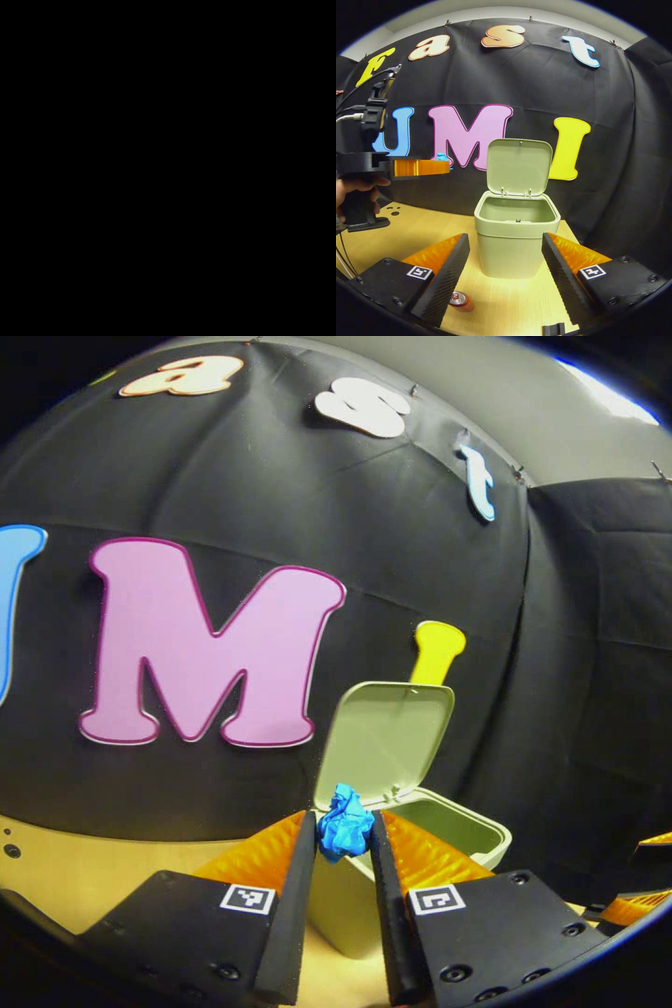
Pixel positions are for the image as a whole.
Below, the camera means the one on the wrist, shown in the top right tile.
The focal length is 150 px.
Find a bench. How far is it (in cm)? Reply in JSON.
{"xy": [425, 228], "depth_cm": 59.4}
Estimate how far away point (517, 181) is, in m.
0.47
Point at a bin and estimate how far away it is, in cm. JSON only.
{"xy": [514, 233], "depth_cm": 28.6}
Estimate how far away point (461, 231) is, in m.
0.62
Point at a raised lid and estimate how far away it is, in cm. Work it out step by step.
Location: (519, 166)
Edge pixels: (486, 164), (549, 169)
Size in the image = √((549 - 486)² + (169 - 164)²) = 63 px
Actual size ≈ 19.1 cm
Distance = focal length · actual size / size in the image = 150 · 19.1 / 63 = 45.5 cm
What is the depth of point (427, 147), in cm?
57.7
